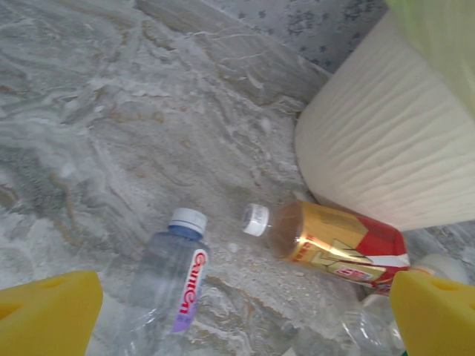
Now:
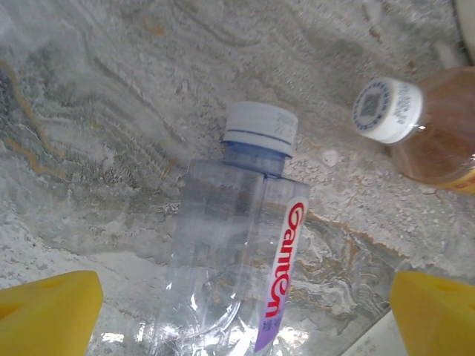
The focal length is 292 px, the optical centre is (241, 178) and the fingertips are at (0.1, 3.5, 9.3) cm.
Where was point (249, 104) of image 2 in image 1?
[182, 208]
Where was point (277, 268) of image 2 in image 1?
[187, 284]
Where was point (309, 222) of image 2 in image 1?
[219, 285]
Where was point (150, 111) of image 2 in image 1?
[132, 213]
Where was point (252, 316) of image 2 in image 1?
[172, 311]
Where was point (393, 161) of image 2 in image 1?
[271, 251]
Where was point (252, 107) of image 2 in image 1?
[183, 209]
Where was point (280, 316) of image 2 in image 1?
[190, 317]
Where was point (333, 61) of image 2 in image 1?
[234, 196]
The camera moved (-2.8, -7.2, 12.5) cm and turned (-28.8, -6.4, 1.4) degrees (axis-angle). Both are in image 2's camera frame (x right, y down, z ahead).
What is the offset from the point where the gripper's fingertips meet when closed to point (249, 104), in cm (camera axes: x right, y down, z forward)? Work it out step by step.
Same point in image 1: (182, 208)
Lens distortion: small
Corrected for the turn = (182, 208) rotated by (28.8, 6.4, -1.4) degrees = (212, 56)
Shift in y = 56 − 104 = -48 px
Pixels from centre = 56 − 178 = -122 px
Depth = (focal length × move down − pixels from centre × move ahead) ÷ shift = (292 × (-7.2) − (-122) × 12.5) ÷ (-48) = (-2102.4 − (-1525)) ÷ (-48) = -577.4 ÷ (-48) = 12.0 cm
Right of the camera = (x − centre x) × depth ÷ focal length = (249 − 241) × 12.0 ÷ 292 = 0.3 cm
Down from the camera = (y − centre y) × depth ÷ focal length = (104 − 178) × 12.0 ÷ 292 = -3.0 cm
From the fingertips = (right, down, depth) − fingertips = (0.3, -3.0, 12.0) − (0.1, 3.5, 9.3) = (0.2, -6.5, 2.7) cm
If I closed now, would that point be between the fingertips? no
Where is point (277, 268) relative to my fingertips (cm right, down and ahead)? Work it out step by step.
Same point in image 1: (187, 284)
Lens distortion: small
Corrected for the turn = (187, 284) rotated by (28.8, 6.4, -1.4) degrees = (223, 133)
Shift in y = 133 − 268 = -135 px
Pixels from centre = 133 − 178 = -45 px
Depth = (focal length × move down − pixels from centre × move ahead) ÷ shift = (292 × (-7.2) − (-45) × 12.5) ÷ (-135) = (-2102.4 − (-562.5)) ÷ (-135) = -1539.9 ÷ (-135) = 11.4 cm
Right of the camera = (x − centre x) × depth ÷ focal length = (277 − 241) × 11.4 ÷ 292 = 1.4 cm
Down from the camera = (y − centre y) × depth ÷ focal length = (268 − 178) × 11.4 ÷ 292 = 3.5 cm
From the fingertips = (right, down, depth) − fingertips = (1.4, 3.5, 11.4) − (0.1, 3.5, 9.3) = (1.3, 0.0, 2.1) cm
If I closed now, would that point be between the fingertips? no
